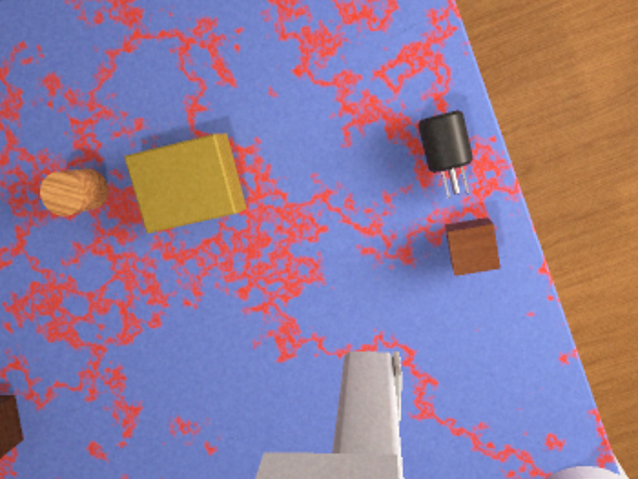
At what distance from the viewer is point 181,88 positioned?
43.1 cm

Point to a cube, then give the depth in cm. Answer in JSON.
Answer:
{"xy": [473, 246], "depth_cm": 39.0}

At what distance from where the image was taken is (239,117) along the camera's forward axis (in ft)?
1.407

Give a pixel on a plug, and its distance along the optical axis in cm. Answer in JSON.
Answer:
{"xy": [447, 146], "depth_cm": 37.7}

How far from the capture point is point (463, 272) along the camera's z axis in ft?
1.292

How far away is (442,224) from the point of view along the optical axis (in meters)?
0.421

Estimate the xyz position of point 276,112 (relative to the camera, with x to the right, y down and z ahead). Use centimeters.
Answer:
(-2.9, -8.9, 42.4)

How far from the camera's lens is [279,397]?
464 mm

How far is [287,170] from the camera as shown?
1.413 ft

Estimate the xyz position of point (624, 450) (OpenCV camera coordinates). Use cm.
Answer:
(69.9, 48.4, 132.4)

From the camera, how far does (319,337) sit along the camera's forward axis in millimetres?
450

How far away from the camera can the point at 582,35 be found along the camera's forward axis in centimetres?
118.3

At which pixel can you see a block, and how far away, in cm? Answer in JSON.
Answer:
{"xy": [186, 183], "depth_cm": 41.3}

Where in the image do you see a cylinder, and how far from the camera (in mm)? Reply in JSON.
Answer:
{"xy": [73, 192], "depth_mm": 420}
